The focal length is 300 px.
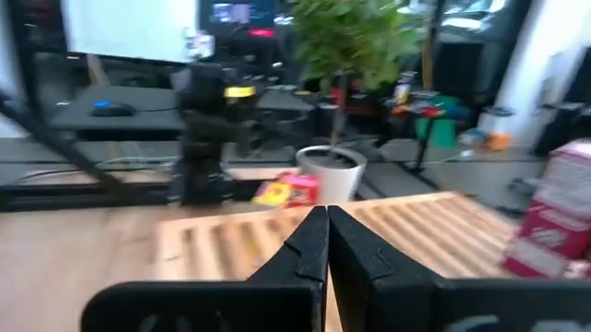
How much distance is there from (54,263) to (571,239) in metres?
0.623

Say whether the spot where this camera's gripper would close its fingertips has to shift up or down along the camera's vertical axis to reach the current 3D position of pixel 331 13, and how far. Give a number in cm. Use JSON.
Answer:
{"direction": "up", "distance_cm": 26.4}

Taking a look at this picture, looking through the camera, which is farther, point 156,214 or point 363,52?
point 156,214

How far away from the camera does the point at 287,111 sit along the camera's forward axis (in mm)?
1069

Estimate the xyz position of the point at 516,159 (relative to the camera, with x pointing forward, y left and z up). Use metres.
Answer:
(4.170, -3.004, 0.109)

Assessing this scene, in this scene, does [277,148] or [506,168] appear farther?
[506,168]

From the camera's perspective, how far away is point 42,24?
9.282 feet

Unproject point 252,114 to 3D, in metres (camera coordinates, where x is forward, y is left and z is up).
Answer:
(0.528, 0.087, 0.092)

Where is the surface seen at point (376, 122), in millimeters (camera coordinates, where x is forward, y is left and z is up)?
(3355, -829, 500)

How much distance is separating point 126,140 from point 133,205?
41.1cm

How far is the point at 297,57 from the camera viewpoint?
1.762ft

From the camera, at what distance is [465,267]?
0.284 metres

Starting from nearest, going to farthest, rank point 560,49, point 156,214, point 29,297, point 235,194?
1. point 29,297
2. point 156,214
3. point 235,194
4. point 560,49

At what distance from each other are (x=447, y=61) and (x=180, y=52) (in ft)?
10.848

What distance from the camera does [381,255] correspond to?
0.224 feet

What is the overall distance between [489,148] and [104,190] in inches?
189.68

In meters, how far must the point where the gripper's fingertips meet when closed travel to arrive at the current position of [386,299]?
0.058

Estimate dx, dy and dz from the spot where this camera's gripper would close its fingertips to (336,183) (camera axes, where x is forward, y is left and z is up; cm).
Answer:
(43.6, -5.2, -1.3)

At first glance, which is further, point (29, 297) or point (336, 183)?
point (336, 183)

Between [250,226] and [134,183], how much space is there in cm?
48.6

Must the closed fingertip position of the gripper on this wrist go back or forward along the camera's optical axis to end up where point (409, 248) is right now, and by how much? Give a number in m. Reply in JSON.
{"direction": "forward", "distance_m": 0.195}

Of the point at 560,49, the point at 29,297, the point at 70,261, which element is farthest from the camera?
the point at 560,49

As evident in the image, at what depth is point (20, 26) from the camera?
9.195 feet

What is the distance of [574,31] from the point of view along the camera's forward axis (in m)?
3.661

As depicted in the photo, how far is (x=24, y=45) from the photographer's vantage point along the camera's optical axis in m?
2.856

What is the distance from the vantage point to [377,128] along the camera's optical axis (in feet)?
11.123

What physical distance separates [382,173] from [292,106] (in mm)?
2396
